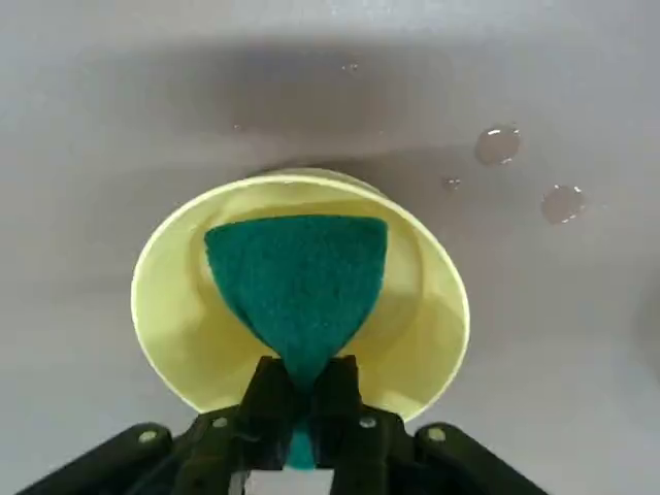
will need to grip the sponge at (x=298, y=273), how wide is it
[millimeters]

49

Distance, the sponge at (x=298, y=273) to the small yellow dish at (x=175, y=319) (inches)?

2.4

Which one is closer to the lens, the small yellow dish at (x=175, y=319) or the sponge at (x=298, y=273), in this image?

sponge

